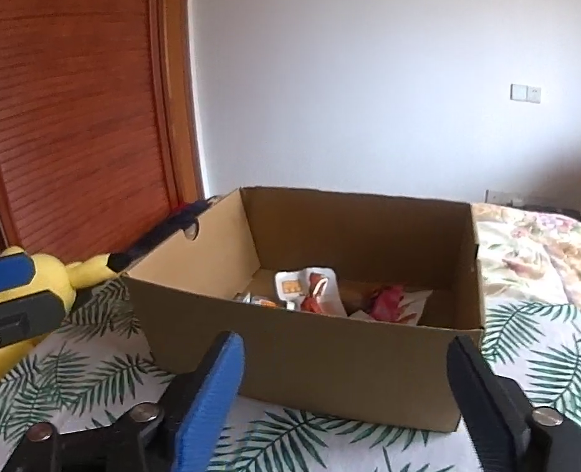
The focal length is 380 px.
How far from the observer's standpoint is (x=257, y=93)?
2.05 m

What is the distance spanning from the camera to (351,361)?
0.26m

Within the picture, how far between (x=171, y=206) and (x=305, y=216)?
1.00m

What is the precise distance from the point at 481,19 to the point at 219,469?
1978 millimetres

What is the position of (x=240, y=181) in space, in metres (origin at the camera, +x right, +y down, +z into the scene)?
(-0.307, -0.330, 2.336)

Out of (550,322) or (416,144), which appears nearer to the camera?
(550,322)

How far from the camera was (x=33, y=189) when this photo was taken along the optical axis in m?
0.81

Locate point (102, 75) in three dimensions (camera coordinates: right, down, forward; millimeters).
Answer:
(-565, -463, 963)

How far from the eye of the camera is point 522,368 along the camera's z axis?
0.31 meters

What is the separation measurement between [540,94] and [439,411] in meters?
1.87

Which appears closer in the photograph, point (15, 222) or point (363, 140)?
point (15, 222)

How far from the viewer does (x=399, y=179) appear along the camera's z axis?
198.9 cm

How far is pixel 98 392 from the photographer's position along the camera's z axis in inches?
13.50

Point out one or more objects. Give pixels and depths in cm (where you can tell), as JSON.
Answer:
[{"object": "floral quilt", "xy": [535, 249], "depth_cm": 96.5}, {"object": "wooden louvred wardrobe", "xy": [42, 73], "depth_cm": 76.7}, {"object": "open cardboard box", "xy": [329, 366], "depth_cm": 27.1}, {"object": "yellow plush toy", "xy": [37, 279]}]

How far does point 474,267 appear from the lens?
0.29 meters

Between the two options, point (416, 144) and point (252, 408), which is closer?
point (252, 408)

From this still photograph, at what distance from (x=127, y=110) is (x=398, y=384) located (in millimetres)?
1140

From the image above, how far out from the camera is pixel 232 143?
7.339 ft
